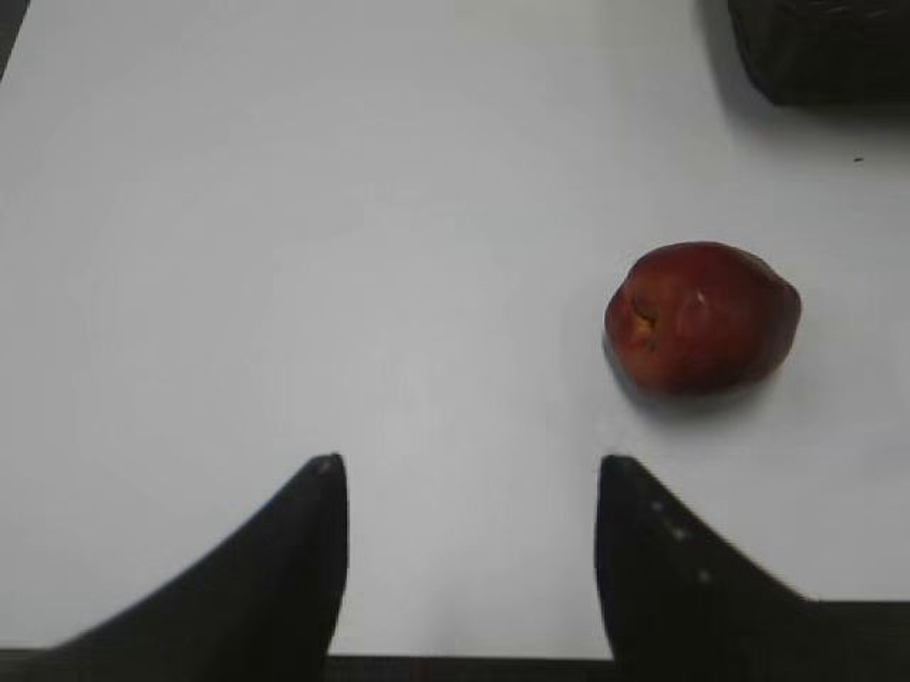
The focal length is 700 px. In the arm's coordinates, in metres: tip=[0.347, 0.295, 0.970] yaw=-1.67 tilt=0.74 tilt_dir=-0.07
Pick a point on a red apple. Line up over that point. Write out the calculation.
Red apple: at (704, 317)
Going straight down, the gripper lands at: (474, 565)
Error right in the image ~ 0.097 m
Error up in the image ~ 0.097 m
Image right, in the arm's axes = (cos(yaw), sin(yaw)) = (cos(-1.67), sin(-1.67)) = (-0.099, -0.995)
Image up, in the arm's axes = (-sin(yaw), cos(yaw)) = (0.995, -0.099)
Move = error right * image right + error up * image up = 0.097 * (-0.099, -0.995) + 0.097 * (0.995, -0.099) = (0.087, -0.106) m
New position = tip + move = (0.347, 0.295) + (0.087, -0.106) = (0.434, 0.189) m
Distance to move = sqrt(0.087**2 + (-0.106)**2) = 0.137 m
Already lined up (within 0.02 m)? 0.137 >= 0.02, so no
